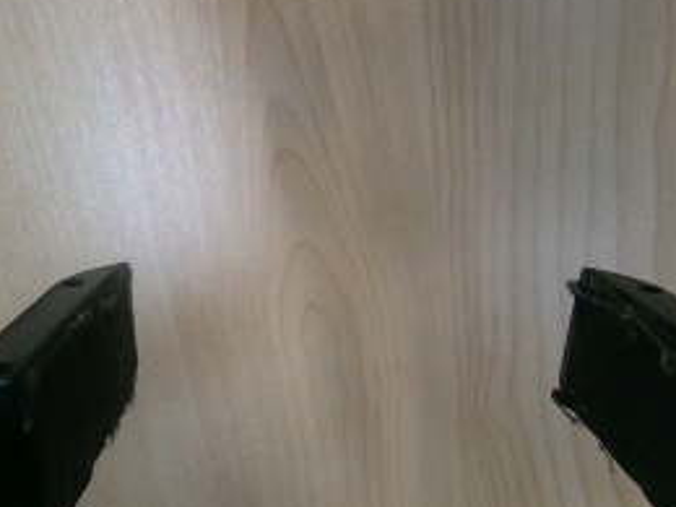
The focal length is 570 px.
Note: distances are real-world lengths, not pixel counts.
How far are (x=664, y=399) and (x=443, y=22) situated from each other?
125 mm

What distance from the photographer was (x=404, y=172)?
17.9cm

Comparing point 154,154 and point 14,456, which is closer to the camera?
point 14,456

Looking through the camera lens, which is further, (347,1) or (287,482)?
(287,482)

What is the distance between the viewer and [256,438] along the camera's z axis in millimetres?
201

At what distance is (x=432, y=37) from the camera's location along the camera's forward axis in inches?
6.64

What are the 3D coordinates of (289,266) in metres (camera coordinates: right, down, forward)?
(-0.016, 0.004, 0.185)

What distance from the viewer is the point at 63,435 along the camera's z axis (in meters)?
0.070

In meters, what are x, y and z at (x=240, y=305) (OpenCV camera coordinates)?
(-0.033, 0.017, 0.187)

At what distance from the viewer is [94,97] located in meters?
0.168

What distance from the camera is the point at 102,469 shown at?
0.202 meters

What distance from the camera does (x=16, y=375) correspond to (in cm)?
6.2

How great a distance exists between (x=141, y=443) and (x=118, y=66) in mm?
130

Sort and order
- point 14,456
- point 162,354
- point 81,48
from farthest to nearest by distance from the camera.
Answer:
1. point 162,354
2. point 81,48
3. point 14,456

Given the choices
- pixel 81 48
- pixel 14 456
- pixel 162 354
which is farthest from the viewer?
pixel 162 354

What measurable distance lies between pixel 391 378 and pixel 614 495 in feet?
0.323

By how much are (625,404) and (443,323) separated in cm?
10.6

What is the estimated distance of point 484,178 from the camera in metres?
0.180

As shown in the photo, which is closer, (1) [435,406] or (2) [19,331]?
(2) [19,331]

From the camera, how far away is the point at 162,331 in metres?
0.188

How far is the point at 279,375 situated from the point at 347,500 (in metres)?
0.058

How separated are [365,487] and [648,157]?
14.7cm

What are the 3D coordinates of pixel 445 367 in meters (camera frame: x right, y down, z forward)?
(0.037, 0.040, 0.198)
